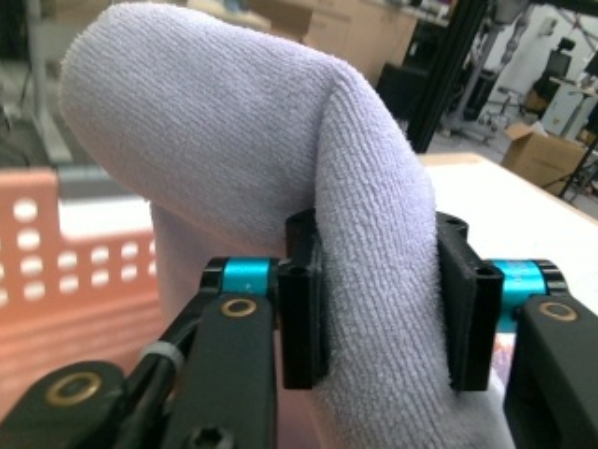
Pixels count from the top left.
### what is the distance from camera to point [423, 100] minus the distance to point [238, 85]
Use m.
About 1.422 meters.

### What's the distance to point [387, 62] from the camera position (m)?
About 3.373 meters.

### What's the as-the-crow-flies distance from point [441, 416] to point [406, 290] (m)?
About 0.023 meters.

